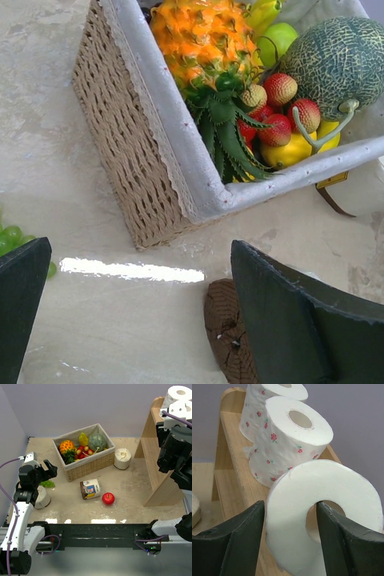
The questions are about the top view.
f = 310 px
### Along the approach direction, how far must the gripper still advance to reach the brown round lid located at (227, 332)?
1.2 inches

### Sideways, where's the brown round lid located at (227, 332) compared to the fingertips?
3.3 inches to the right

